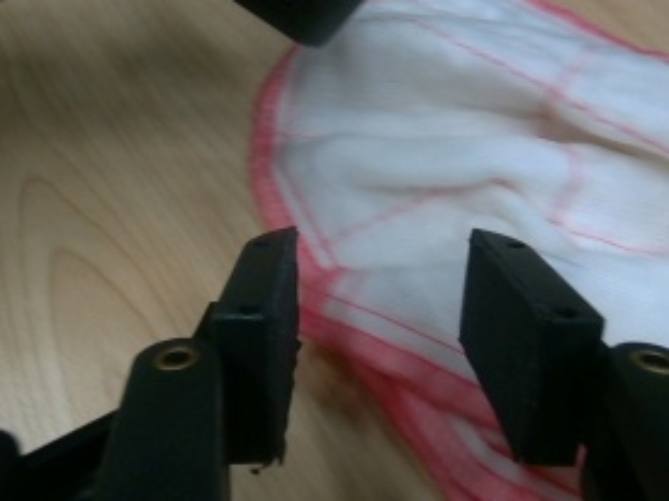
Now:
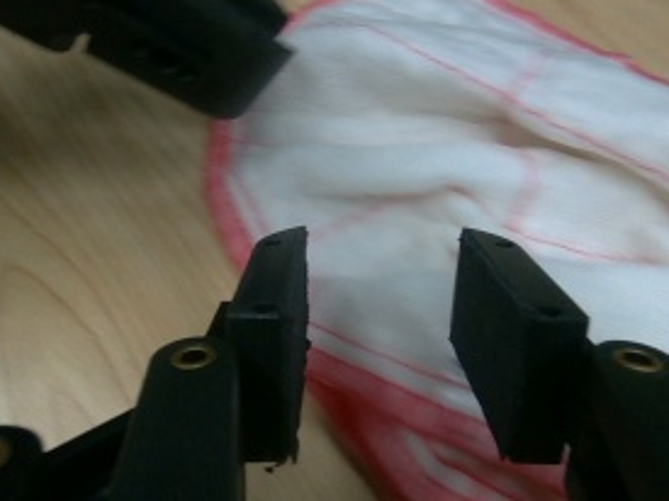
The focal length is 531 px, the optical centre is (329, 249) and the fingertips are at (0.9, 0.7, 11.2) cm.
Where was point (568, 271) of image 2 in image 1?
[611, 264]
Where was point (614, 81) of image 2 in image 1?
[660, 76]
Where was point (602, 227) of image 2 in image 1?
[646, 222]
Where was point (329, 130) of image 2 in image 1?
[374, 123]
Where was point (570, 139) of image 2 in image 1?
[616, 134]
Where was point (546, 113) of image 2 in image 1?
[592, 107]
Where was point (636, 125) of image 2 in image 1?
out of view
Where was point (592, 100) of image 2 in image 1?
[639, 95]
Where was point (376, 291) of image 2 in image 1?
[421, 280]
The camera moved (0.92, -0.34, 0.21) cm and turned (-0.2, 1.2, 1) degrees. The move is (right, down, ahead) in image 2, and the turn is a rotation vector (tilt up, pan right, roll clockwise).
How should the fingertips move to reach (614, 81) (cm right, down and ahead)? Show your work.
Match in image 1: (660, 76)
Lens distortion: small
Without the rotation = (660, 76) rotated by (0.2, -1.2, -1) degrees = (642, 71)
Parallax in x = 642 - 614 = 28 px
Pixels from centre = 642 - 329 = 313 px
Depth = (focal length × move right - pixels from centre × move ahead) / parallax = (531 × 0.92 - 313 × 0.21) / 28 = (488.52 - 65.73) / 28 = 422.79 / 28 = 15.1 cm
Right of the camera = (x - centre x) × depth / focal length = (614 - 329) × 15.1 / 531 = 8.1 cm
Down from the camera = (y - centre y) × depth / focal length = (81 - 249) × 15.1 / 531 = -4.8 cm
Offset = (right, down, depth) - fingertips = (8.1, -4.8, 15.1) - (0.9, 0.7, 11.2) = (7.2, -5.5, 3.9) cm
Would the fingertips close on that exact spot? no
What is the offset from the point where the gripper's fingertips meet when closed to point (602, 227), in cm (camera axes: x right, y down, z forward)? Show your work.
Match in image 1: (646, 222)
Lens distortion: small
Without the rotation = (646, 222) rotated by (0.2, -1.2, -1) degrees = (631, 215)
Parallax in x = 631 - 602 = 29 px
Pixels from centre = 631 - 329 = 302 px
Depth = (focal length × move right - pixels from centre × move ahead) / parallax = (531 × 0.92 - 302 × 0.21) / 29 = (488.52 - 63.42) / 29 = 425.1 / 29 = 14.7 cm
Right of the camera = (x - centre x) × depth / focal length = (602 - 329) × 14.7 / 531 = 7.6 cm
Down from the camera = (y - centre y) × depth / focal length = (227 - 249) × 14.7 / 531 = -0.6 cm
Offset = (right, down, depth) - fingertips = (7.6, -0.6, 14.7) - (0.9, 0.7, 11.2) = (6.7, -1.3, 3.5) cm
Would the fingertips close on that exact spot? no
